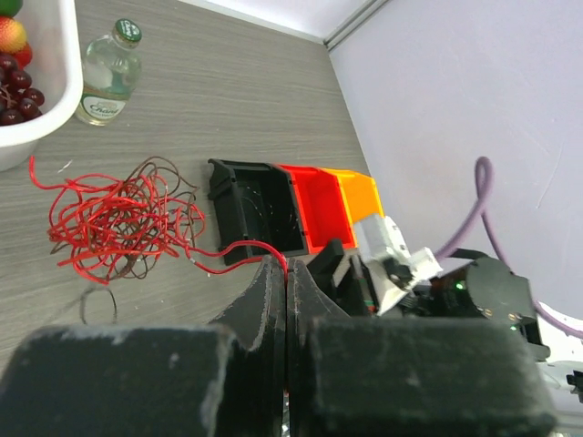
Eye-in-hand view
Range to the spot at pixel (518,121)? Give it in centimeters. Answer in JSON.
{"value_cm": 70.9}

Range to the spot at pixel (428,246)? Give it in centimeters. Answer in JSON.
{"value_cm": 87.4}

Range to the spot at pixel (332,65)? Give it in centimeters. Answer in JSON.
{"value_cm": 95.3}

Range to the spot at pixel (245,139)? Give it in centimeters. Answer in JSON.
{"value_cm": 66.8}

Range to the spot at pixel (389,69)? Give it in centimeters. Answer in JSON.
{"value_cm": 88.6}

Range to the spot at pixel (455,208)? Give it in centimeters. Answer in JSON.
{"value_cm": 81.9}

